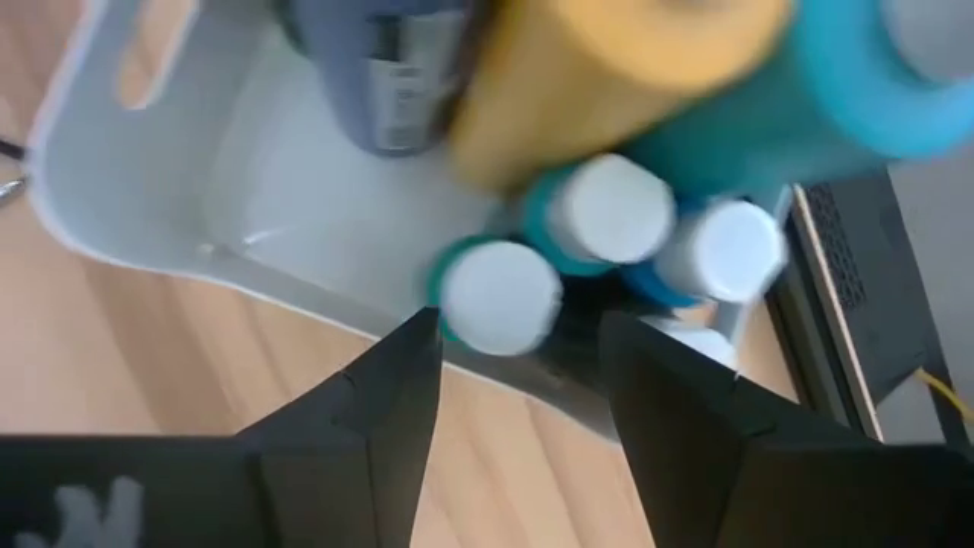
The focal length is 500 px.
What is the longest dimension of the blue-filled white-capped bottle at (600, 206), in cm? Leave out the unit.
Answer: 4.0
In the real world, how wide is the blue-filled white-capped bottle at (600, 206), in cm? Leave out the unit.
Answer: 2.7
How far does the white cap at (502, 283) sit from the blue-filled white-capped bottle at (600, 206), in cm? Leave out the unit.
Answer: 3.2
